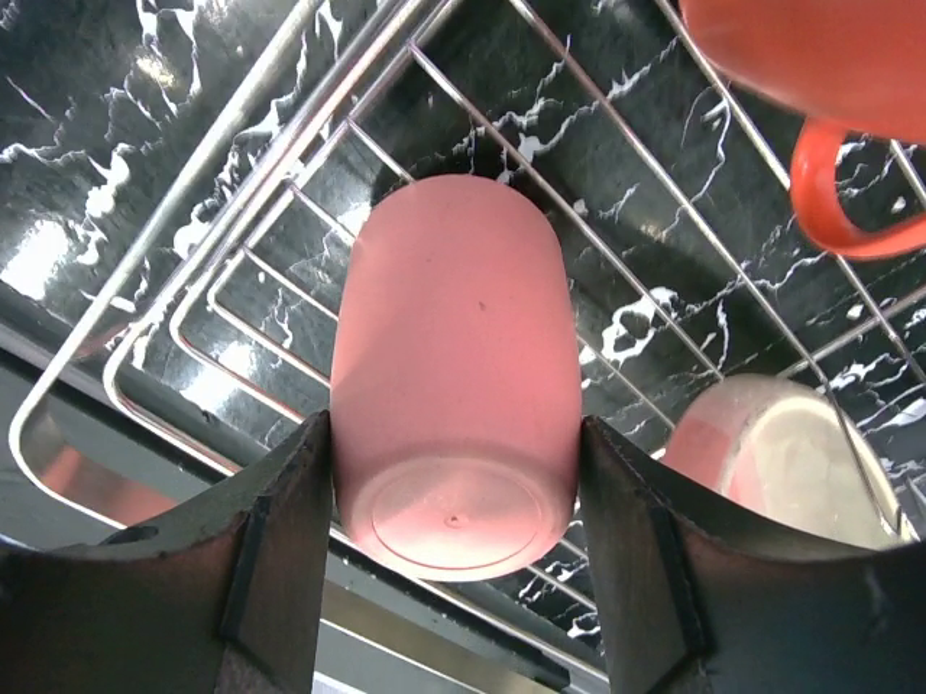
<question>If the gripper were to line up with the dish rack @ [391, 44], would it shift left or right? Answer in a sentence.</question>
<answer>I'd say left.</answer>
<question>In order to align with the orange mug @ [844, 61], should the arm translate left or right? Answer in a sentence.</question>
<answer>For the orange mug @ [844, 61], it's right.</answer>
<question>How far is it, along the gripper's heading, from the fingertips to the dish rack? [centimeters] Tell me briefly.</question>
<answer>Around 12cm to go.</answer>
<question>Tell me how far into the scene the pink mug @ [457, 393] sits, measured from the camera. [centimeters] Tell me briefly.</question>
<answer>Roughly 12cm.</answer>
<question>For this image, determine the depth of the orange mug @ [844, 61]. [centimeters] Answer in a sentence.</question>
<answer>I'd say 10cm.</answer>
